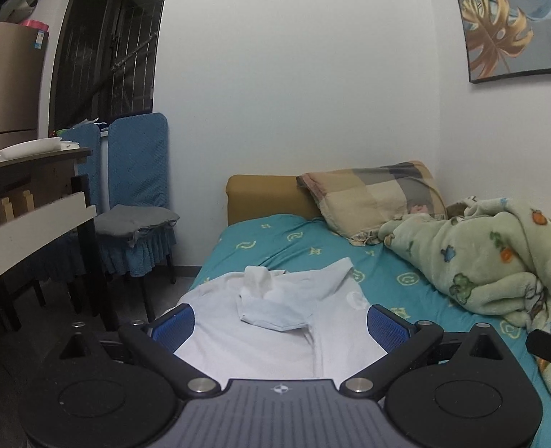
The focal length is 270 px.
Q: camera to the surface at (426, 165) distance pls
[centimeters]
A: 130.3
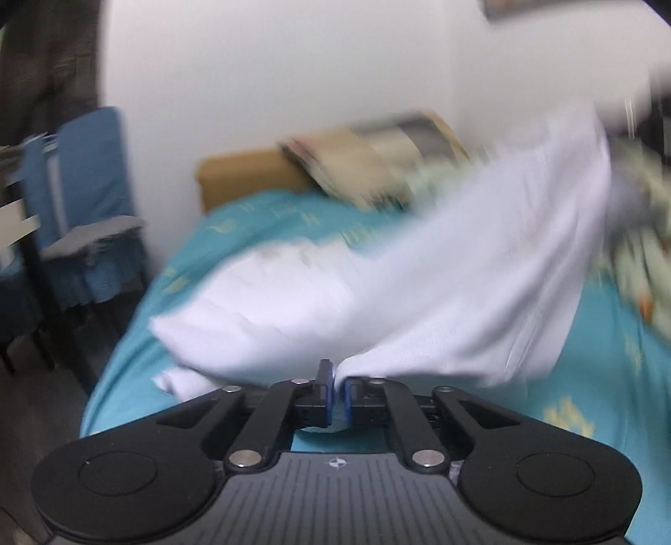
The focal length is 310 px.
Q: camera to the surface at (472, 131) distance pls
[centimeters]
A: 113.7
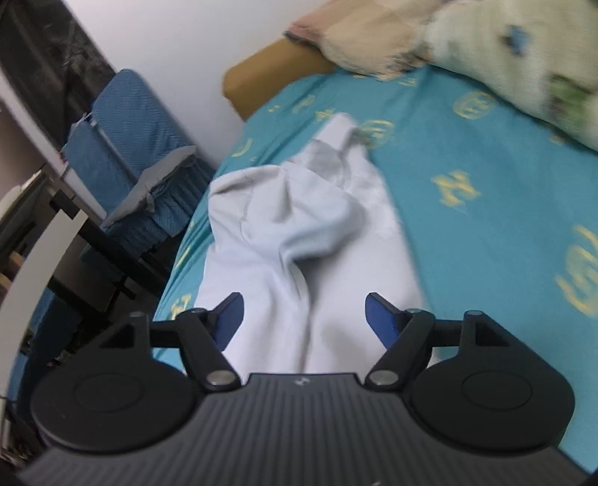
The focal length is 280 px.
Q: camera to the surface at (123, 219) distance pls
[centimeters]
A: 92.3
